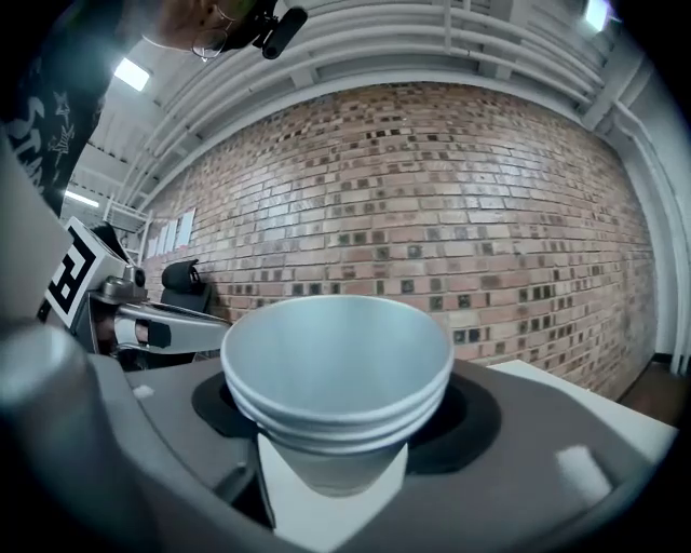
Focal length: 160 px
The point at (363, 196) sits 585mm from the camera.
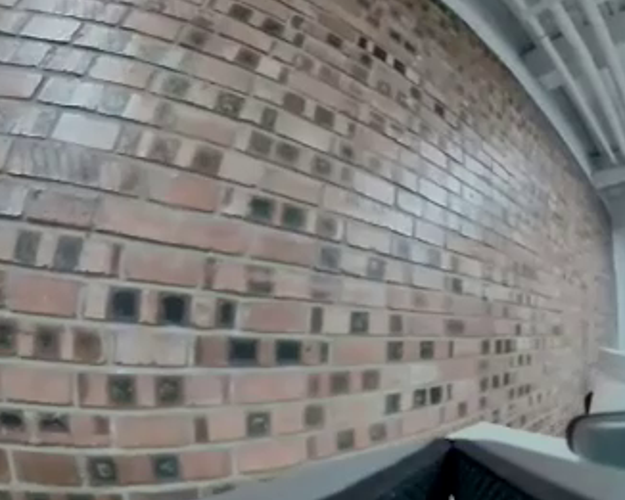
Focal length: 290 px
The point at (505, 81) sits 1047mm from the camera.
